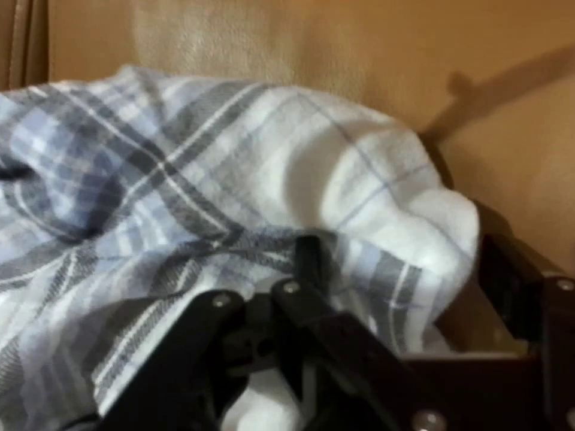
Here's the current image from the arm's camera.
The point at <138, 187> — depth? Close to 0.177 m.
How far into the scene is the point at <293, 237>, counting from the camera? It's 0.169 m away.
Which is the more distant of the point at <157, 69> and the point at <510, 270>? The point at <157, 69> is the farther one.
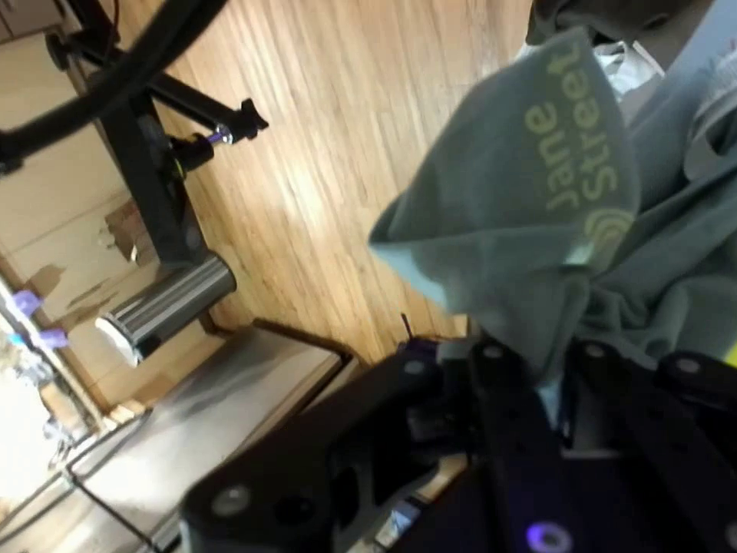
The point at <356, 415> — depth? Close to 0.106 m.
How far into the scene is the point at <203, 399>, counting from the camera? It's 2.805 m away.
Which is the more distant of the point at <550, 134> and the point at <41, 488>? The point at <41, 488> is the farther one.
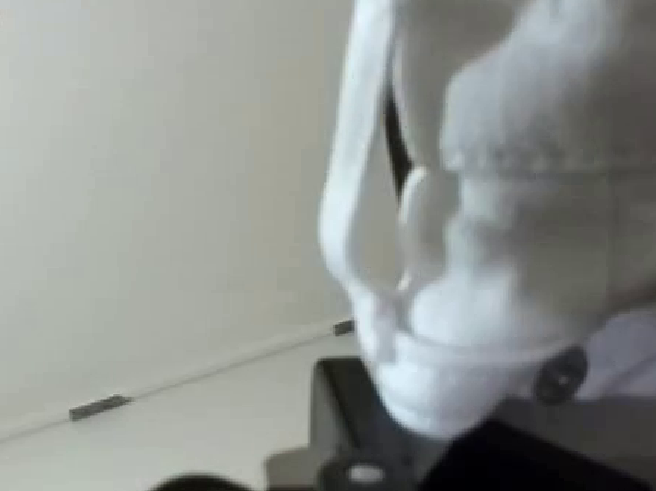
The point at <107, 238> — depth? Close to 2.342 m.
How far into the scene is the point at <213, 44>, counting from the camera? It's 2.401 m away.
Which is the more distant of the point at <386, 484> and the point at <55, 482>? The point at <55, 482> is the farther one.
